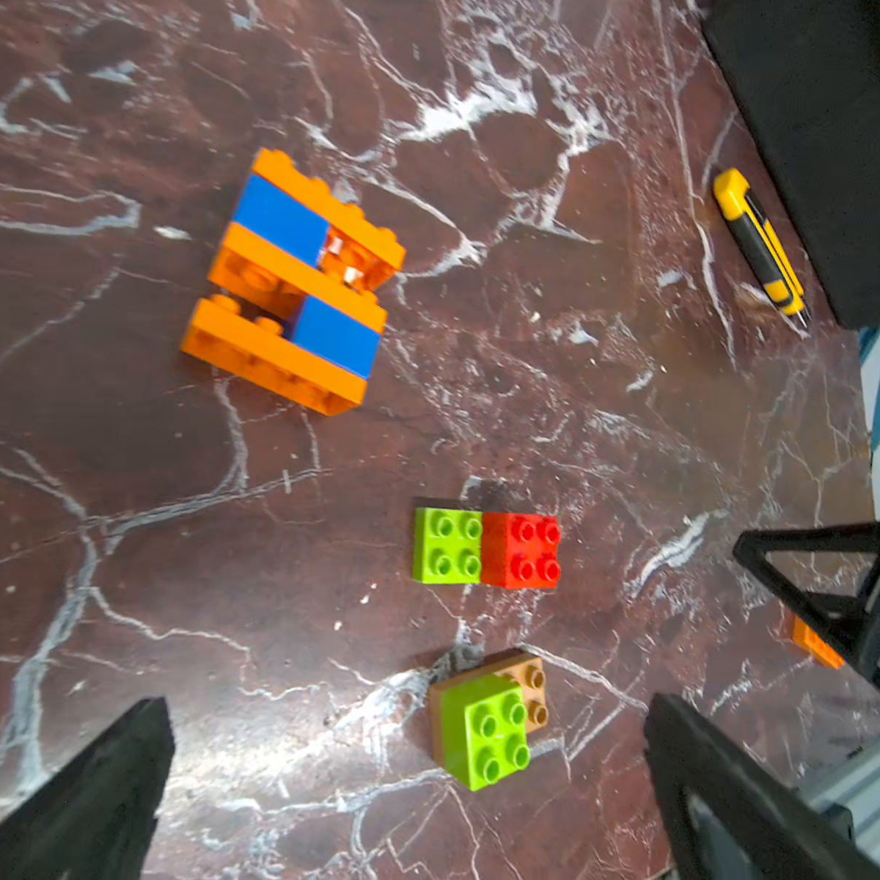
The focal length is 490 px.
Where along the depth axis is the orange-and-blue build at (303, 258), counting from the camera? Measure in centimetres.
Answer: 18.1 cm
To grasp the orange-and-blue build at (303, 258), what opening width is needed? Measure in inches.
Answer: 2.5 in
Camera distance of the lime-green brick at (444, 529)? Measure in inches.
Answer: 8.9 in
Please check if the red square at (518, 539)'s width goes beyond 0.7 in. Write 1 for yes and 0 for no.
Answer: 1
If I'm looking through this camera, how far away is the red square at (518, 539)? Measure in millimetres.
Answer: 222 mm
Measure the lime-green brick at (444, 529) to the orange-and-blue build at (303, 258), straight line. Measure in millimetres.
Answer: 124 mm
